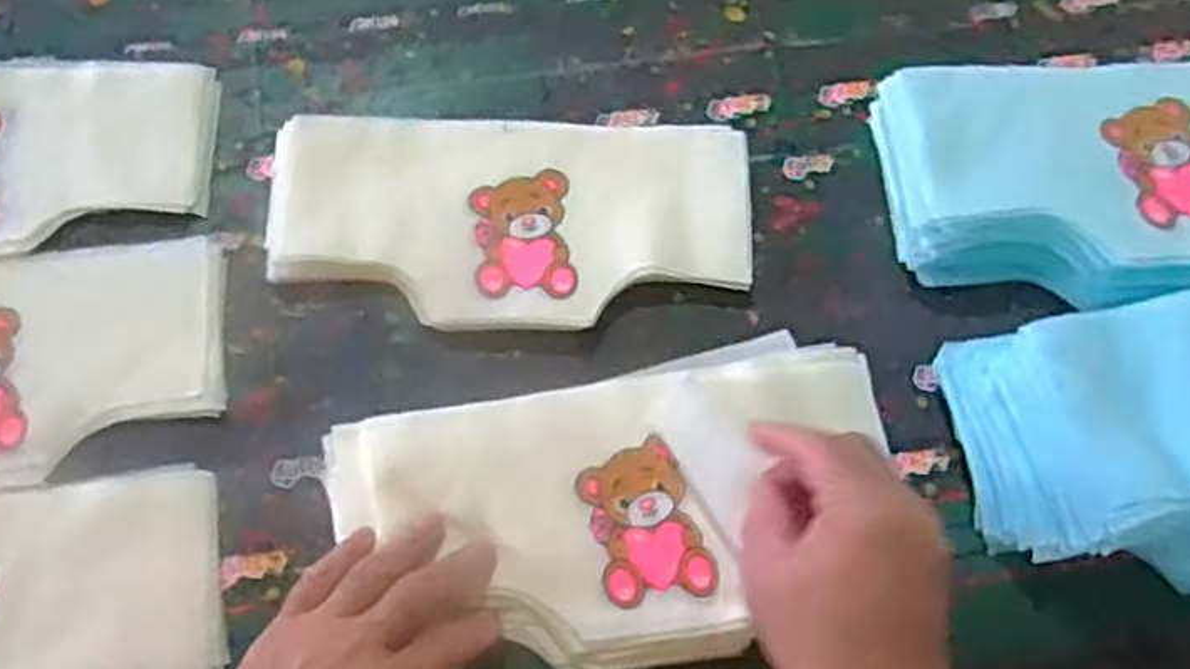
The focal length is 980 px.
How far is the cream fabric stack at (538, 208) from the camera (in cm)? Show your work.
Opposite edges: (268, 217), (753, 233)
Actual span ≈ 29.6 cm
Apparent span = sqrt((753 - 268)^2 + (233 - 217)^2) = 485 px
Distance = focal length * actual span / apparent span = 980 * 29.6 / 485 = 59.8 cm
